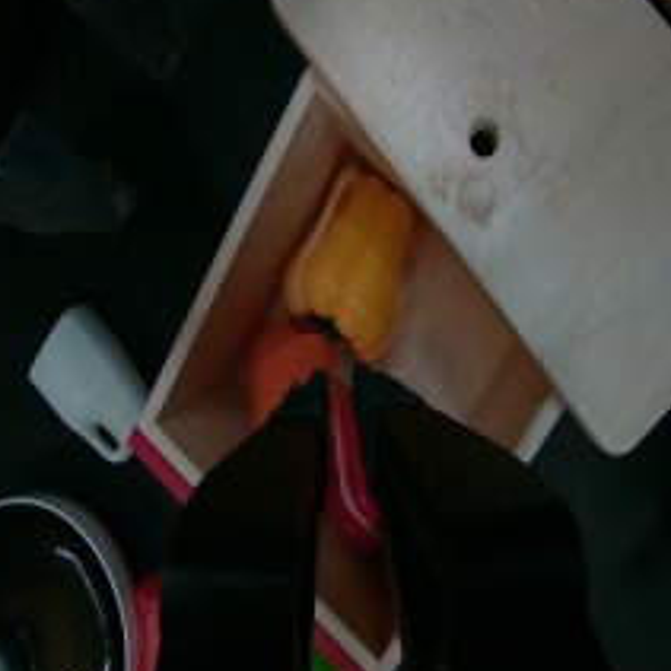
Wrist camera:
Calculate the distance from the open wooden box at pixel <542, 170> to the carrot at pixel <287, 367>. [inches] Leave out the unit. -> 4.6
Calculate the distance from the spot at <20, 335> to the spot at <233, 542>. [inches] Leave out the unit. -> 10.9
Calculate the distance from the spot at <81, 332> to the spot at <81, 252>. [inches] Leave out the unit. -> 1.8
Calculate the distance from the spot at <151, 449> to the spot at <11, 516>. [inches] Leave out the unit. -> 5.2
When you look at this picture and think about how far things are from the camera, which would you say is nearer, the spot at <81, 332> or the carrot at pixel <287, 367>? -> carrot at pixel <287, 367>
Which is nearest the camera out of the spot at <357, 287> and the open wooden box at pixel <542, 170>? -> open wooden box at pixel <542, 170>
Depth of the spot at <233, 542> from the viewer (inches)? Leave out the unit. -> 2.9
